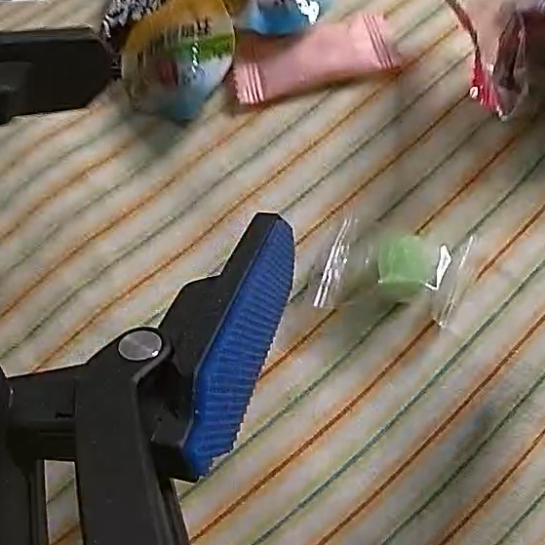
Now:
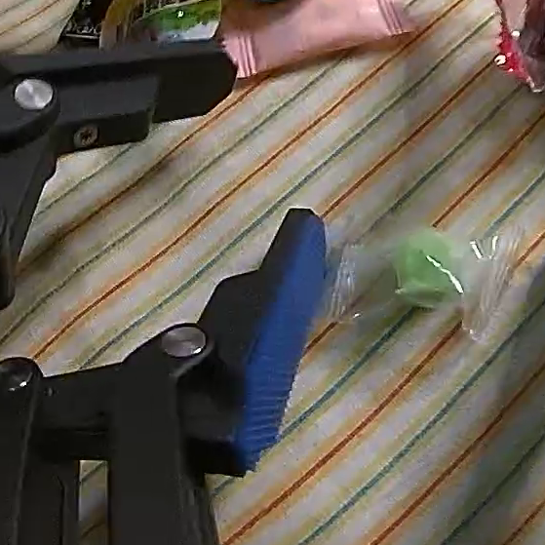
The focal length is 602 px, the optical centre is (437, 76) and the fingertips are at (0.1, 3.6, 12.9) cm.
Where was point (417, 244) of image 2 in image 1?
[401, 245]
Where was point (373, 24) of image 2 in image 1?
[366, 58]
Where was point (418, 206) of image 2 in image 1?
[403, 215]
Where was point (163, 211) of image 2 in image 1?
[180, 218]
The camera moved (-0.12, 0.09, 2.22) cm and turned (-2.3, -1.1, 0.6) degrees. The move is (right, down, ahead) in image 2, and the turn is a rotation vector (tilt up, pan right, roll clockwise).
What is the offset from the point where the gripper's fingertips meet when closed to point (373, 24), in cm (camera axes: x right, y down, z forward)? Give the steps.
In image 1: (366, 58)
Lens distortion: too large to triangulate
Depth by eye ≈ 15.2 cm
Right of the camera = (x - centre x) · depth / focal length = (373 - 437) · 15.2 / 602 = -1.6 cm
Down from the camera = (y - centre y) · depth / focal length = (24 - 76) · 15.2 / 602 = -1.3 cm
From the fingertips = (right, down, depth) - fingertips = (-1.6, -1.3, 15.2) - (0.1, 3.6, 12.9) = (-1.7, -4.9, 2.3) cm
Between the fingers? no
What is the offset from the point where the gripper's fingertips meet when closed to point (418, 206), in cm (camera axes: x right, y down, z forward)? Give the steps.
In image 1: (403, 215)
Lens distortion: small
Without the rotation = (403, 215) rotated by (2.3, 1.1, -0.6) degrees = (416, 190)
Parallax in y = 190 - 206 = -16 px
Pixels from centre = 190 - 76 = 114 px
Depth = (focal length · move down - pixels from centre · move ahead) / parallax = (602 · 0.09 - 114 · 2.22) / (-16) = (54.18 - 253.08) / (-16) = -198.9 / (-16) = 12.4 cm
Right of the camera = (x - centre x) · depth / focal length = (418 - 437) · 12.4 / 602 = -0.4 cm
Down from the camera = (y - centre y) · depth / focal length = (206 - 76) · 12.4 / 602 = 2.7 cm
From the fingertips = (right, down, depth) - fingertips = (-0.4, 2.7, 12.4) - (0.1, 3.6, 12.9) = (-0.5, -0.9, -0.5) cm
Between the fingers? maybe
